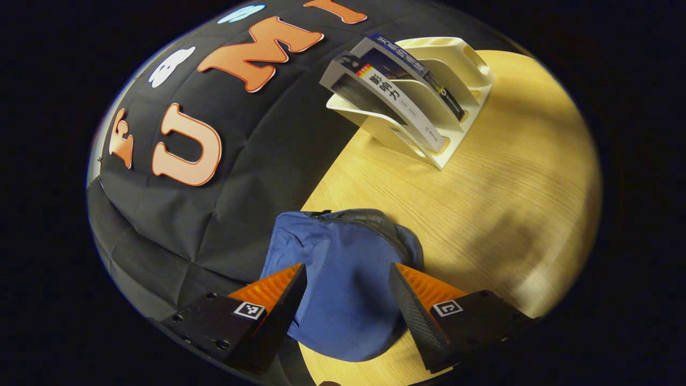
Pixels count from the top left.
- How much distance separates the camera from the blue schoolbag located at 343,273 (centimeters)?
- 22.8 cm
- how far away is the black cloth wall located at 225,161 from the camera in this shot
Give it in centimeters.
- 49.2 cm
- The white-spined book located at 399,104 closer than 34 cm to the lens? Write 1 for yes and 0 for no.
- 1
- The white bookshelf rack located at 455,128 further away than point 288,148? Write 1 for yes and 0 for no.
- 0
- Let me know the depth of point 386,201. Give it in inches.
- 12.8 in
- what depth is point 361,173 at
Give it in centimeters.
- 46.1 cm
